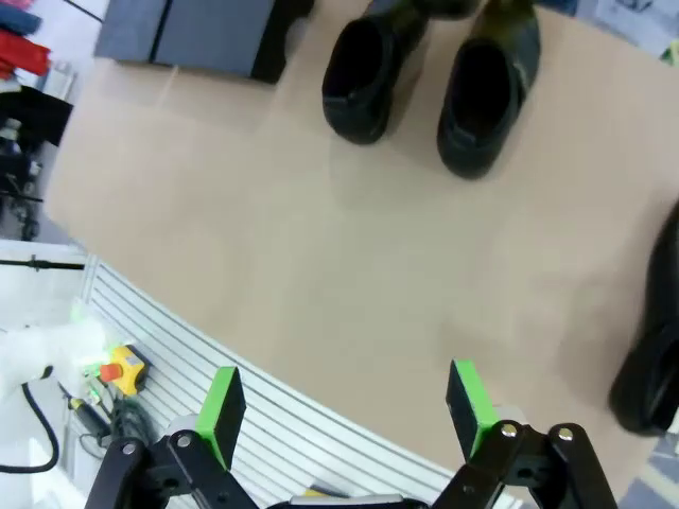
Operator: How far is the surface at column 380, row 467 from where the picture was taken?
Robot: 572 mm.
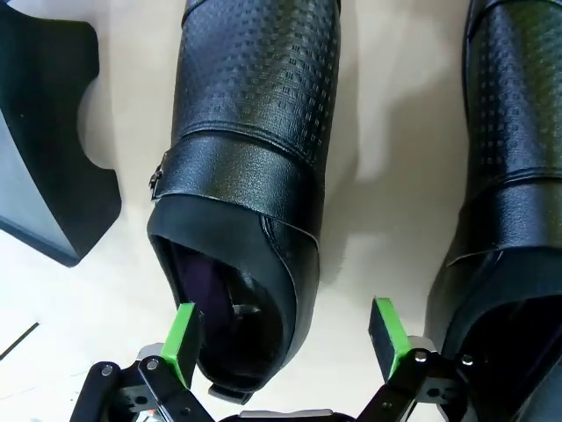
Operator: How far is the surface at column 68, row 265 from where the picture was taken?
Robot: 216 mm.
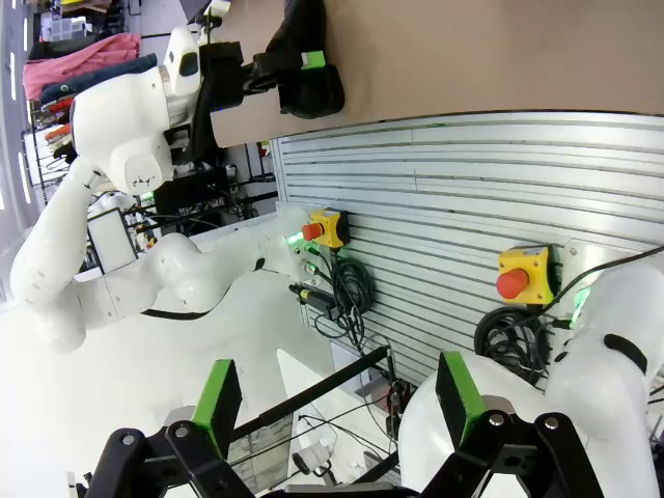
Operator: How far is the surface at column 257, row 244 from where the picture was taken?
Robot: 910 mm.
